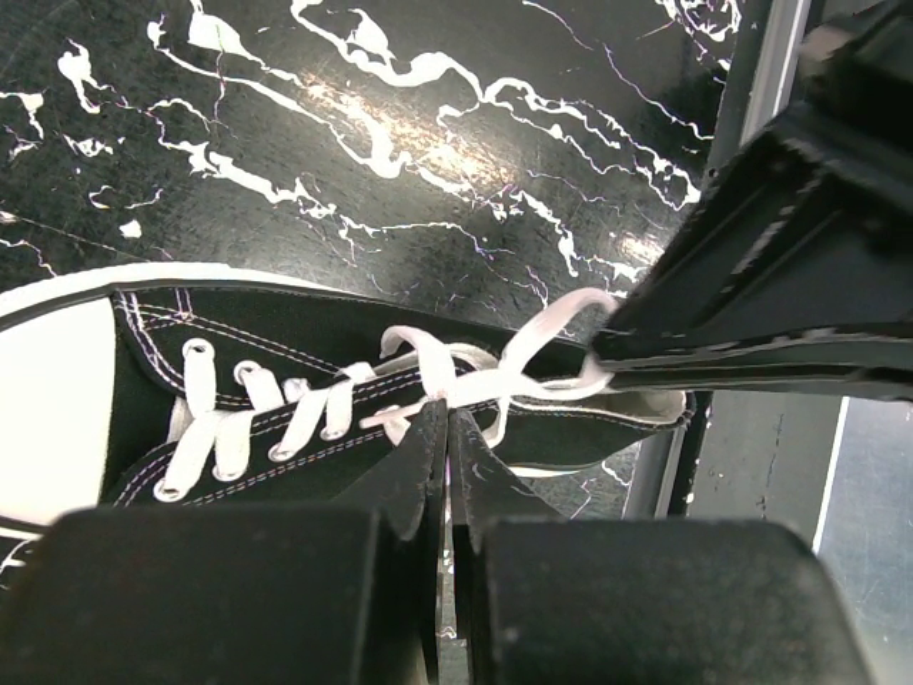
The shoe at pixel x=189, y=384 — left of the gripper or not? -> Yes
